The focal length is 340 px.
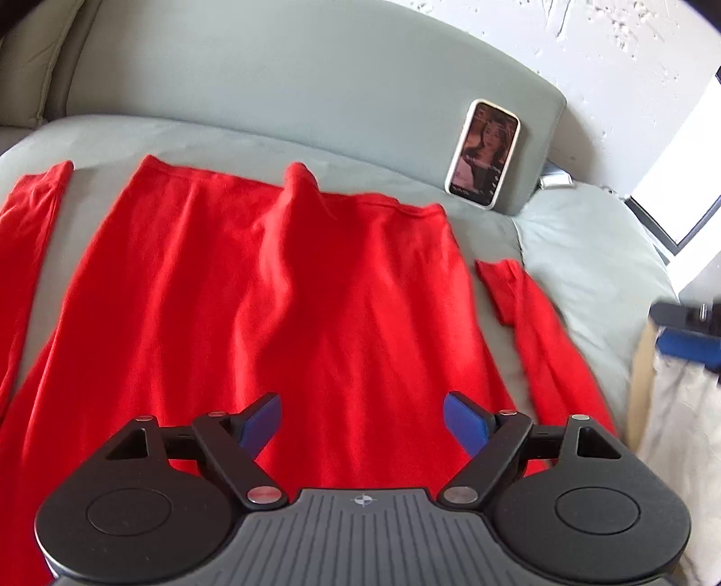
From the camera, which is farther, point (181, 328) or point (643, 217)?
point (643, 217)

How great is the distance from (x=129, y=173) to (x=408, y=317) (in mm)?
319

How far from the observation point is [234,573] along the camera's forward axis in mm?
38

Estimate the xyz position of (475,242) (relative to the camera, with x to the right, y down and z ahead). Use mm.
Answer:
(131, -89, 378)

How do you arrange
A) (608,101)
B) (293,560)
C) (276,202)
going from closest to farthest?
(293,560), (276,202), (608,101)

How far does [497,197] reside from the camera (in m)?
0.465

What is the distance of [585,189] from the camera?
1.561ft

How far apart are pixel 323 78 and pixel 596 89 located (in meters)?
0.531

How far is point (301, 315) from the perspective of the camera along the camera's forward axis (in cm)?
22.8

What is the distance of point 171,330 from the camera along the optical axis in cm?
19.0

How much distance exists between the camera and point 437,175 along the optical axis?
1.491 feet

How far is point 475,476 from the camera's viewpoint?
0.216 feet

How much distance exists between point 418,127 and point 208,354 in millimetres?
412

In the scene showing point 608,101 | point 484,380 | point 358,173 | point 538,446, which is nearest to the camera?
point 538,446

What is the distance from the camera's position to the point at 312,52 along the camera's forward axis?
36.2 cm

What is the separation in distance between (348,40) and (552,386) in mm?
501

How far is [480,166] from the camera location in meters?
0.435

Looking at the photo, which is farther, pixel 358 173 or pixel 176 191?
pixel 358 173

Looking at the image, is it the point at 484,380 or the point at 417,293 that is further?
the point at 417,293

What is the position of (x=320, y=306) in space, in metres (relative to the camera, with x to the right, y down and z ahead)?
(-0.032, -0.008, 0.242)

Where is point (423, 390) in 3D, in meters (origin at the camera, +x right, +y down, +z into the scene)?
(0.040, 0.050, 0.222)

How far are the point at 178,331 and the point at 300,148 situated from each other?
0.307 m

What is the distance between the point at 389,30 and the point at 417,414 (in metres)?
0.494
